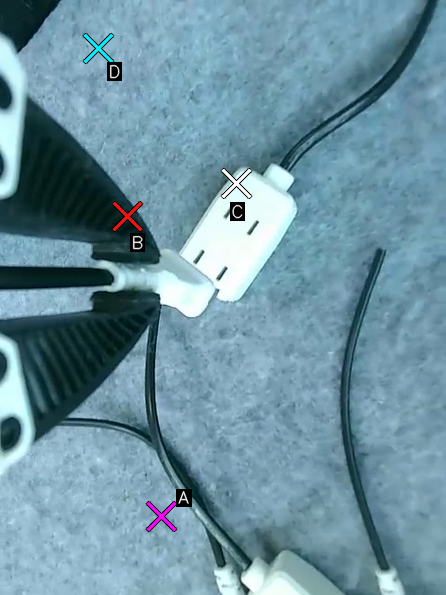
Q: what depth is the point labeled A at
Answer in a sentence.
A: Along the camera's viewing axis, the point labeled A is 198 mm out.
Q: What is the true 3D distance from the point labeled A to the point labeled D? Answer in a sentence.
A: distance from the point labeled A to the point labeled D is roughly 222 mm
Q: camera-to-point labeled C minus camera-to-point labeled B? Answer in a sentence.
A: The depth of the point labeled C minus the depth of the point labeled B comes out to 57 mm.
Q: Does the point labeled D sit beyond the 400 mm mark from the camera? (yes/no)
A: no
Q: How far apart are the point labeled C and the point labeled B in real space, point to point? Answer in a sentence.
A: In the real scene, the point labeled C and the point labeled B are separated by 69 mm, point to point.
